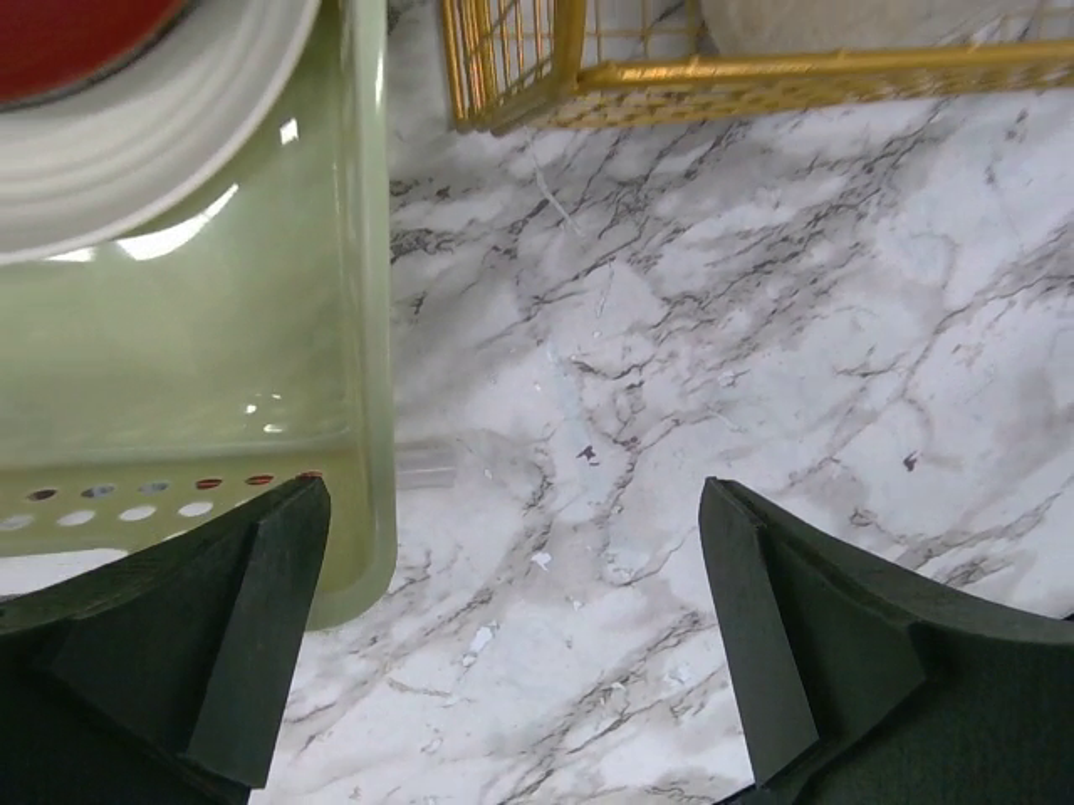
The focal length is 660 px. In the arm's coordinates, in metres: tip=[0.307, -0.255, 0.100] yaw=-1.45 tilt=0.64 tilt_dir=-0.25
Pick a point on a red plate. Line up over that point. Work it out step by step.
Red plate: at (57, 42)
Spot straight below the gripper: (456, 395)
Error right in the image ≈ -0.095 m
Error up in the image ≈ 0.101 m
Image right, in the arm's axes = (cos(yaw), sin(yaw)) = (cos(-1.45), sin(-1.45)) = (0.121, -0.993)
Image up, in the arm's axes = (-sin(yaw), cos(yaw)) = (0.993, 0.121)
Move = error right · image right + error up · image up = -0.095 · (0.121, -0.993) + 0.101 · (0.993, 0.121) = (0.089, 0.107) m
Goal = tip + move = (0.307, -0.255) + (0.089, 0.107) = (0.396, -0.148) m
Distance to move = √(0.089² + 0.107²) = 0.139 m
Lined up to begin with (within 0.02 m)? 0.139 ≥ 0.02, so no
